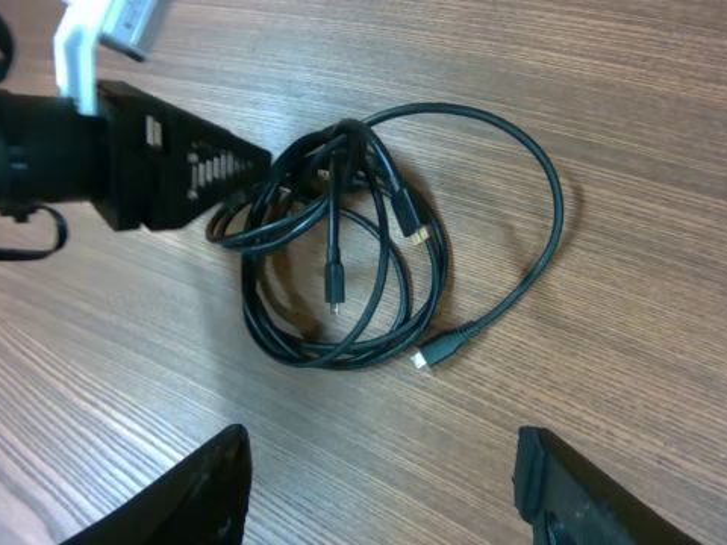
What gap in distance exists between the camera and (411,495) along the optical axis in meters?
0.305

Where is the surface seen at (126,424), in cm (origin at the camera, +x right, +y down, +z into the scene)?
(-18.5, 11.9, 39.4)

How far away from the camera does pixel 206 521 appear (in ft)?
0.247

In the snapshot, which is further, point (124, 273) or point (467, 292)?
point (124, 273)

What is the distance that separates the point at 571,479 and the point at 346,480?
0.276m

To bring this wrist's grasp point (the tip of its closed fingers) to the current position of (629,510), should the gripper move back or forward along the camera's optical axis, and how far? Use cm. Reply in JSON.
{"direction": "back", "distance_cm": 3.4}

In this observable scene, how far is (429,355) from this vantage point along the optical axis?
30.2 centimetres

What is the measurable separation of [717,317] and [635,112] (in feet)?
0.420

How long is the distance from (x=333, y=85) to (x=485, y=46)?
112 mm

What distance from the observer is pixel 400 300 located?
0.324 metres

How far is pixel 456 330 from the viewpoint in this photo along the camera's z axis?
30.2 cm

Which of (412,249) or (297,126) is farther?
(297,126)

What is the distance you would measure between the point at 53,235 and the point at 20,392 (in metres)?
0.140

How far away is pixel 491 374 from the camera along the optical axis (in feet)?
0.975

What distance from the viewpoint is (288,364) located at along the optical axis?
1.081 feet

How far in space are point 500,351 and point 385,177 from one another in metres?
0.132

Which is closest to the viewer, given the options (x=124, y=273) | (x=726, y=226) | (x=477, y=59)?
(x=726, y=226)

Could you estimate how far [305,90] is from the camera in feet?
1.231

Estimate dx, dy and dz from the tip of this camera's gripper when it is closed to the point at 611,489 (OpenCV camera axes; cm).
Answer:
(3.0, -0.4, -2.8)

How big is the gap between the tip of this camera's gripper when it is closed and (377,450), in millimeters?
236

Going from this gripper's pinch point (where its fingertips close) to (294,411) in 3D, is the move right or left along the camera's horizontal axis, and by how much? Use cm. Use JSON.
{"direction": "left", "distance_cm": 5.2}

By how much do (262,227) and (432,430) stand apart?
0.174 metres

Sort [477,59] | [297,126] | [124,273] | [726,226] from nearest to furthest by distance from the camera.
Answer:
[726,226], [477,59], [297,126], [124,273]

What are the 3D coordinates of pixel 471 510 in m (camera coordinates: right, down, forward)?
(0.065, 0.143, 0.291)

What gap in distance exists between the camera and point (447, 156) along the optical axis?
326 millimetres

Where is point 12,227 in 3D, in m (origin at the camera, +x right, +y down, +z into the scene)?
(-0.326, -0.042, 0.472)

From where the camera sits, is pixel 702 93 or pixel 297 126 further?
pixel 297 126
